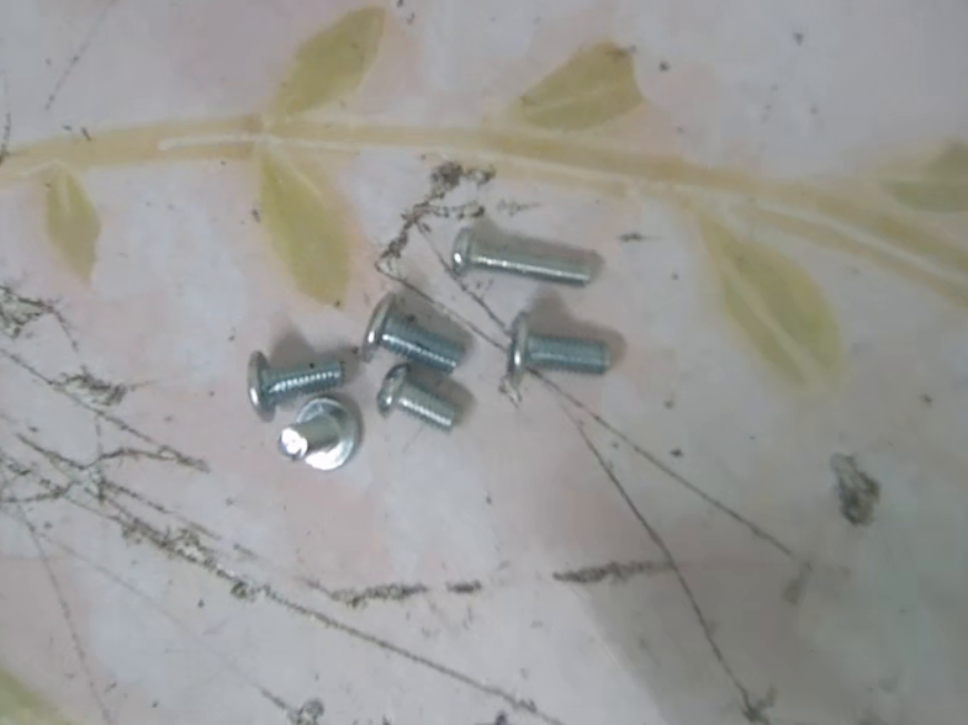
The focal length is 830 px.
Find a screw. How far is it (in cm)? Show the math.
Location: (488, 253)
Opposite edges: (452, 249), (593, 262)
Size in pixels = √((593 - 452)² + (262 - 249)²) = 142 px
Real size ≈ 2.3 cm
Depth = focal length · real size / size in pixels = 830 · 2.3 / 142 = 13.4 cm
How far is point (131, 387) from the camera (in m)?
0.158
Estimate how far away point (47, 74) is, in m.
0.166
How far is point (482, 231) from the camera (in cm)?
14.2
